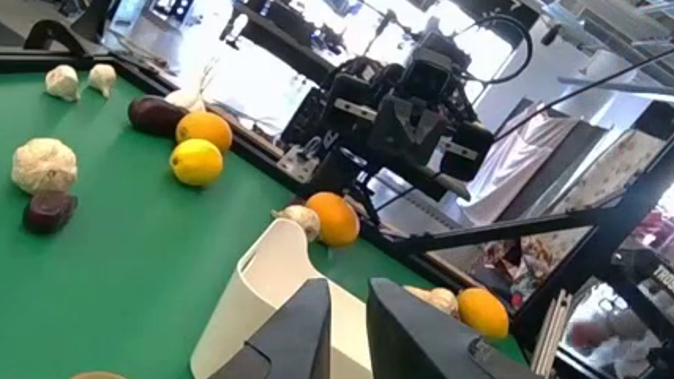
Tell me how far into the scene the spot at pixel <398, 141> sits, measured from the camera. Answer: 54.3 centimetres
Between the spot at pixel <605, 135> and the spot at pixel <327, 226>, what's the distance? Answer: 547.5 centimetres
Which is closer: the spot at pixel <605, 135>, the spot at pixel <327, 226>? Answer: The spot at pixel <327, 226>
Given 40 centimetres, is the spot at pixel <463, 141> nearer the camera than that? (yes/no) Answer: No
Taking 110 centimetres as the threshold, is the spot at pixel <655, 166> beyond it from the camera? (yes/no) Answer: No
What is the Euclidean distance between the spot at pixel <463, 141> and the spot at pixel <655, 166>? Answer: 32.5 centimetres
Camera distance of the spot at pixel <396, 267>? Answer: 72.1 centimetres
